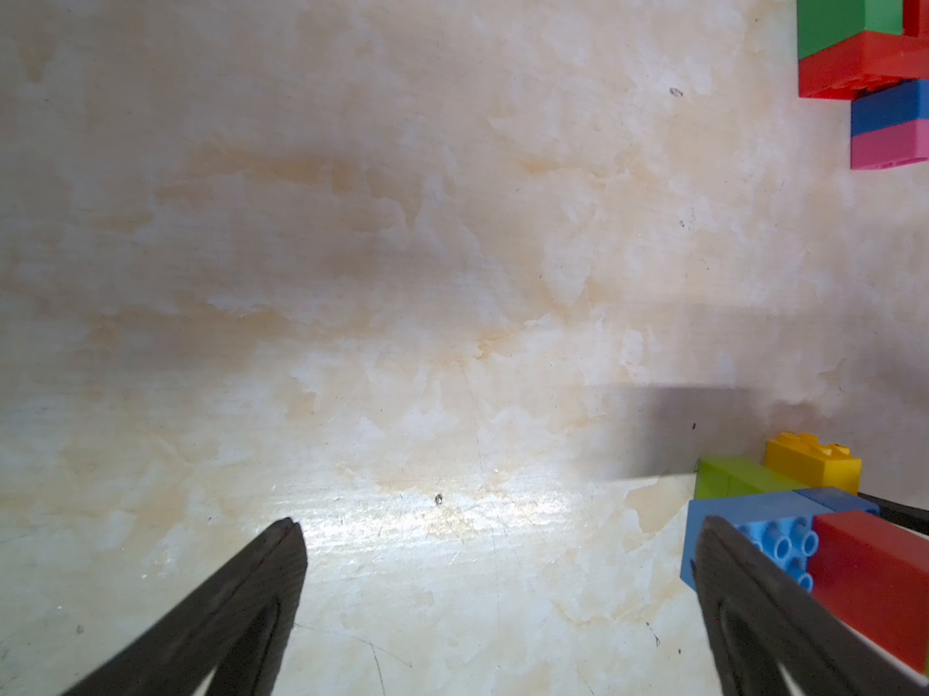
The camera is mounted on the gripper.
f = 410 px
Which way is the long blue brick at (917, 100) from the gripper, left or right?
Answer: Right.
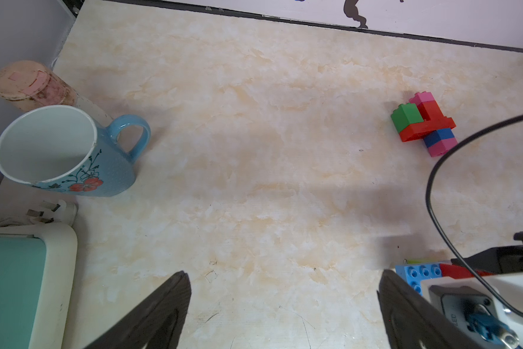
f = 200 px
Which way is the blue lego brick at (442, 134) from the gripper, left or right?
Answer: Right.
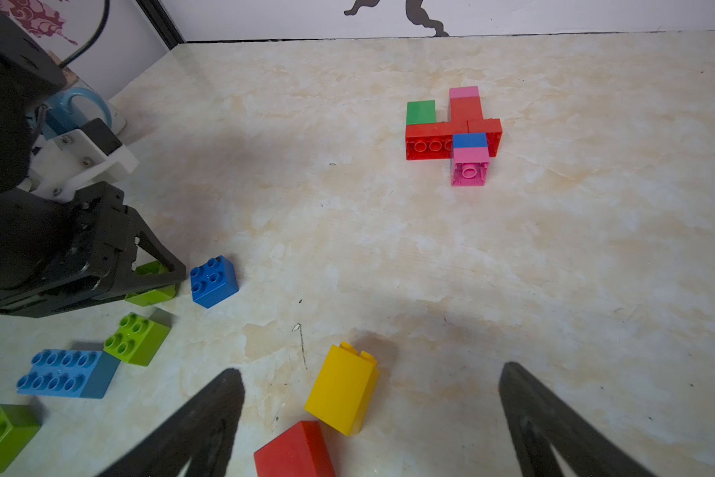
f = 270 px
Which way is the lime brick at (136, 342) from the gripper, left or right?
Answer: Left.
